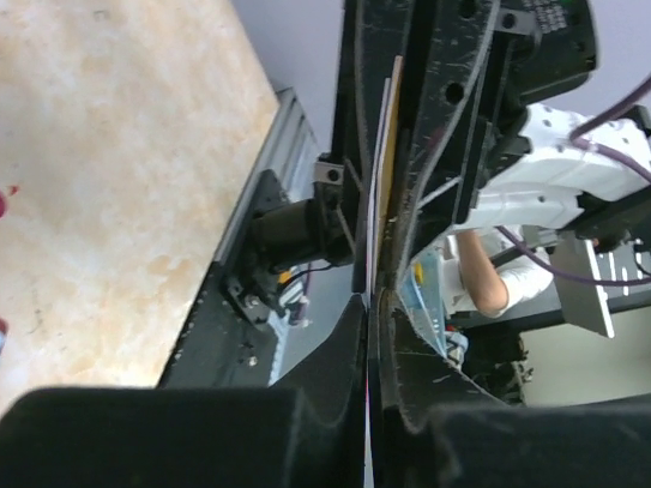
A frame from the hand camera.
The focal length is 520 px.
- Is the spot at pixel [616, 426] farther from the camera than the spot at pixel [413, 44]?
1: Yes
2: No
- 2: No
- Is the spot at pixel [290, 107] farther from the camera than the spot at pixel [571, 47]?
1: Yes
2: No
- 1: Yes
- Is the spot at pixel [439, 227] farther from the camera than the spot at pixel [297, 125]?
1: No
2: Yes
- 1: No
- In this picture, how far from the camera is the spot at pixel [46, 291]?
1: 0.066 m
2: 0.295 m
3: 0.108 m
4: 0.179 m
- 2: 0.295 m
